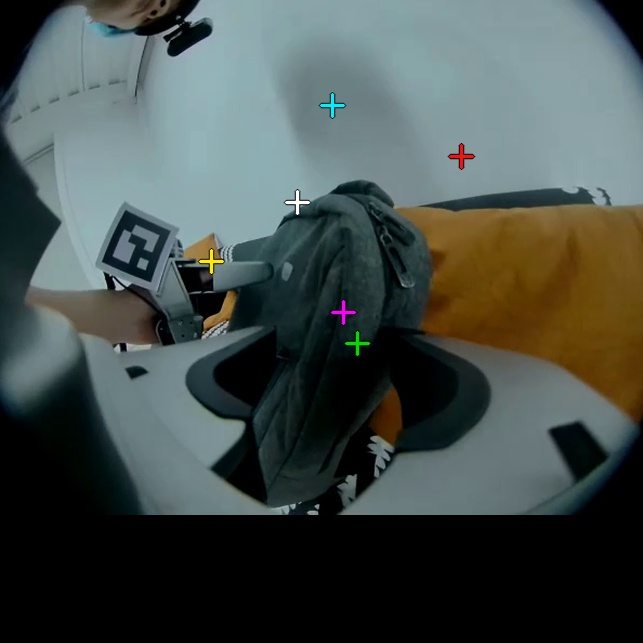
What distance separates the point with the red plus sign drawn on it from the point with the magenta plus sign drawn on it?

Roughly 34.3cm

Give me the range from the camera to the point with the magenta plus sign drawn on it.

Roughly 9.9cm

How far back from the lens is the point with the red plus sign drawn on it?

Roughly 20.7cm

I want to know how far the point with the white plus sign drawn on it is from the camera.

Roughly 46.3cm

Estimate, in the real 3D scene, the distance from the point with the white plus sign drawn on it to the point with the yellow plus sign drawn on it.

Roughly 67.3cm

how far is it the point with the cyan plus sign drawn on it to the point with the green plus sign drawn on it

Roughly 42.6cm

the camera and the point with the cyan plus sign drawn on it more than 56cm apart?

No

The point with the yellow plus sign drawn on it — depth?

Roughly 82.0cm

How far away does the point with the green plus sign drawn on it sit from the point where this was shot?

Roughly 9.6cm

